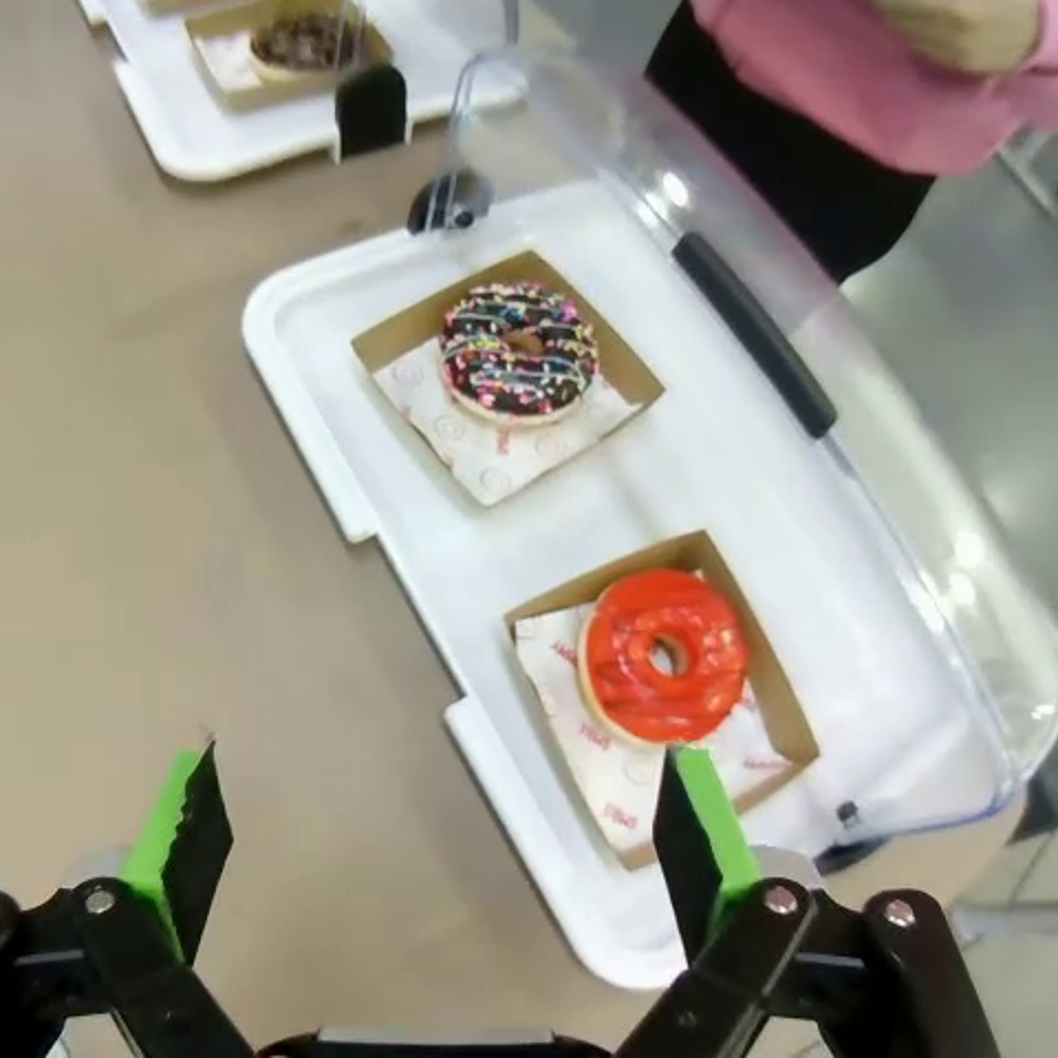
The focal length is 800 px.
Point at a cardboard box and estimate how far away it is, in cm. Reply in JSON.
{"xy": [691, 552], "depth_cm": 42.5}
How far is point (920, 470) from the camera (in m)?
0.29
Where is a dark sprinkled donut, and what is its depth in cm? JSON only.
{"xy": [519, 342], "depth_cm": 45.7}
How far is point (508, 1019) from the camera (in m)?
0.35
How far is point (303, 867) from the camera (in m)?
0.38
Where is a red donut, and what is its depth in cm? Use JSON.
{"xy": [651, 611], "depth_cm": 39.4}
